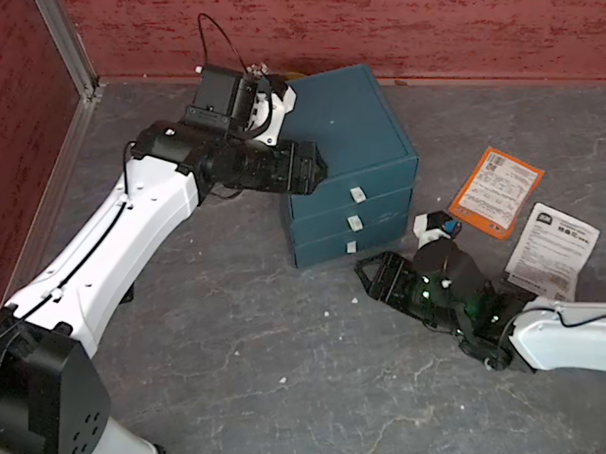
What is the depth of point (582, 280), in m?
0.962
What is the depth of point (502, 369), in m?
0.660
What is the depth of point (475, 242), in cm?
100.7
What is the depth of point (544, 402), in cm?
84.4
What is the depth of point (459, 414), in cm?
83.4
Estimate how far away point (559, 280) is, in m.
0.957
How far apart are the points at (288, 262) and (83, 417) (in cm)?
53.5
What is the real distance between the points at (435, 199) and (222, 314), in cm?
40.6
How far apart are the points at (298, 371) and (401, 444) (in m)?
0.174
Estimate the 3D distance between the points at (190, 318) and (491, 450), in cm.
46.9
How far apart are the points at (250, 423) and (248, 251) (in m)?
0.269
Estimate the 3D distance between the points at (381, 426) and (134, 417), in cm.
33.9
